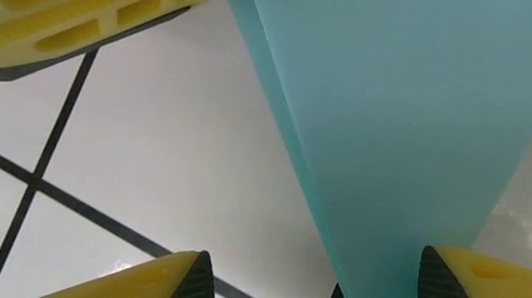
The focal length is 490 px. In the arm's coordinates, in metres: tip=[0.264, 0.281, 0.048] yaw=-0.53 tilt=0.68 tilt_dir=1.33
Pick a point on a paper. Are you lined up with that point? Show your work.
Paper: at (412, 62)
Where the gripper would land, going straight down: (348, 250)
Gap right in the picture ≈ 0.020 m
Gap up in the picture ≈ 0.039 m
Picture right, in the arm's axes = (cos(yaw), sin(yaw)) = (cos(-0.53), sin(-0.53)) = (0.863, -0.506)
Picture up, in the arm's axes = (-sin(yaw), cos(yaw)) = (0.506, 0.863)
Move = gap right × picture right + gap up × picture up = 0.020 × (0.863, -0.506) + 0.039 × (0.506, 0.863) = (0.037, 0.024) m
Goal = tip + move = (0.264, 0.281) + (0.037, 0.024) = (0.301, 0.305) m
Distance to move = √(0.037² + 0.024²) = 0.044 m
Lined up (within 0.02 m)? 0.044 ≥ 0.02, so no
